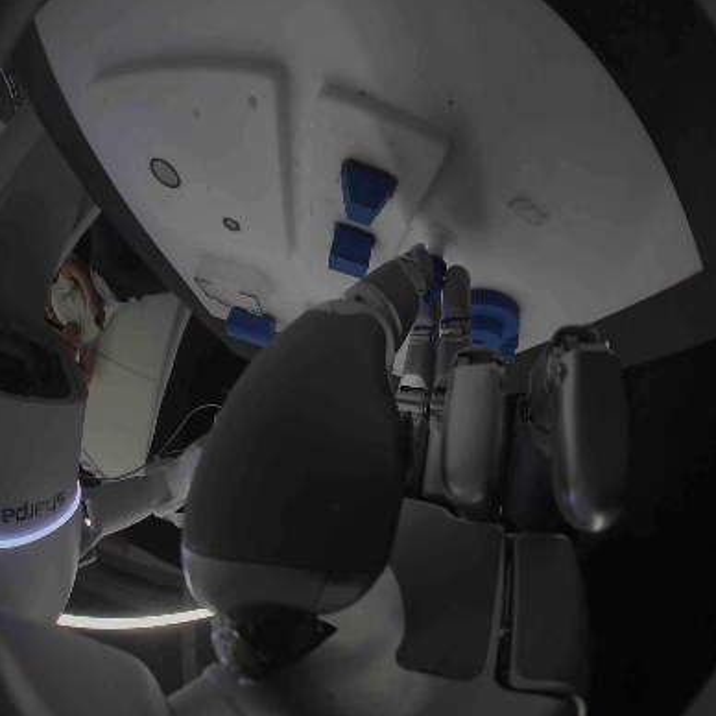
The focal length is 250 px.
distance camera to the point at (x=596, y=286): 11.5 centimeters
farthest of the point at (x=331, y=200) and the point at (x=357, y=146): the point at (x=331, y=200)
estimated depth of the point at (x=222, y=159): 10.2 centimeters
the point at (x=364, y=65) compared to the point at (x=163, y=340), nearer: the point at (x=364, y=65)
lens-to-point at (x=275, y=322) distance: 32.7 centimeters
